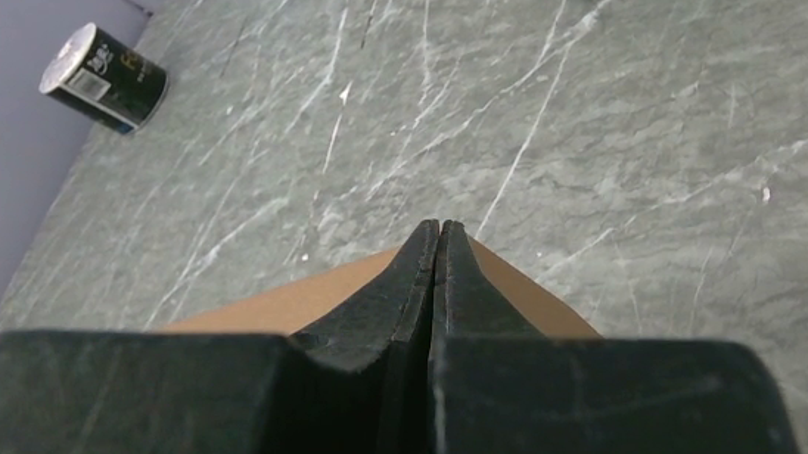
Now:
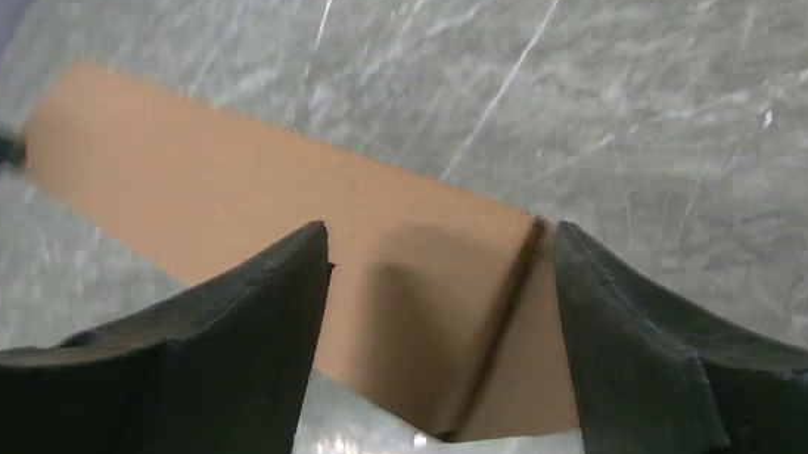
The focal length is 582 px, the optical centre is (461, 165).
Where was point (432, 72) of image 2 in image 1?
[432, 184]
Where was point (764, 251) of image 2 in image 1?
[784, 336]
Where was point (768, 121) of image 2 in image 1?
[767, 197]
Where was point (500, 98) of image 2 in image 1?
[498, 201]
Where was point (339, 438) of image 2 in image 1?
out of view
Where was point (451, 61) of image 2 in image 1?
[450, 171]
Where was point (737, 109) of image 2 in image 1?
[734, 188]
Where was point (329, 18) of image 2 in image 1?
[336, 143]
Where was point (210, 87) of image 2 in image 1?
[227, 220]
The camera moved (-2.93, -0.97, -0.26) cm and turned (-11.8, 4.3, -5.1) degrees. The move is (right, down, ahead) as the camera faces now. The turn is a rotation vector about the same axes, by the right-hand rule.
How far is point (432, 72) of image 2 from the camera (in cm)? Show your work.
Same point in image 1: (432, 184)
Lens distortion: small
With the camera's turn undone = (432, 184) rotated by (11.8, -4.3, 5.1) degrees = (391, 58)
Disparity in x = 391 - 432 = -41 px
Pixels from centre = 391 - 461 = -70 px
Depth = (focal length * move right - pixels from centre * move ahead) / disparity = (582 * (-2.93) - (-70) * (-0.26)) / (-41) = (-1705.26 - 18.2) / (-41) = -1723.46 / (-41) = 42.0 cm
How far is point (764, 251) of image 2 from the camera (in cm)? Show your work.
Same point in image 1: (784, 336)
Lens distortion: small
With the camera's turn undone = (784, 336) rotated by (11.8, -4.3, 5.1) degrees = (707, 232)
Disparity in x = 707 - 764 = -57 px
Pixels from centre = 707 - 461 = 246 px
Depth = (focal length * move right - pixels from centre * move ahead) / disparity = (582 * (-2.93) - 246 * (-0.26)) / (-57) = (-1705.26 - (-63.96)) / (-57) = -1641.3 / (-57) = 28.8 cm
